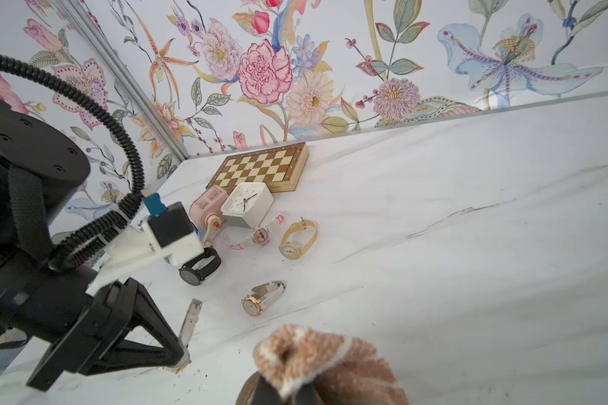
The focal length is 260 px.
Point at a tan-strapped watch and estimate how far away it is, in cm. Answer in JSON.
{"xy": [291, 250], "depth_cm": 41.4}
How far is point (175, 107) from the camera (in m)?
0.822
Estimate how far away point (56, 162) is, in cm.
16.1
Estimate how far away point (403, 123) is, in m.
0.561
